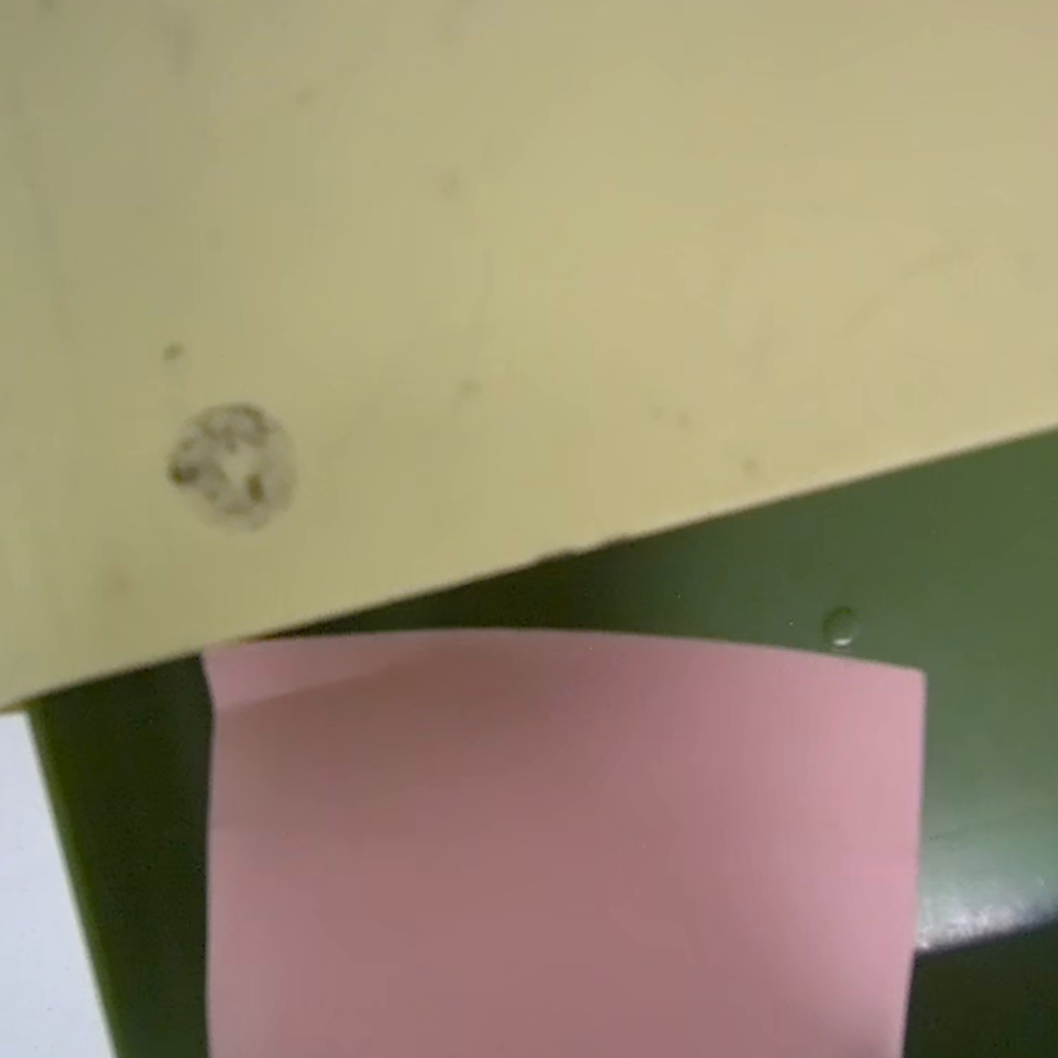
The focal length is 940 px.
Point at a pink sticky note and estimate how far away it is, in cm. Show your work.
Pixel: (571, 853)
Endpoints: (211, 1054), (899, 1054)
Size in the image = 899 - 211 = 688 px
True size ~ 6.4 cm
Distance from the camera = focal length * true size / size in the image = 940 * 6.4 / 688 = 8.7 cm
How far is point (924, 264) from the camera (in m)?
0.073
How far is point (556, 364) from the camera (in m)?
0.071
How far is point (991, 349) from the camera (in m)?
0.073
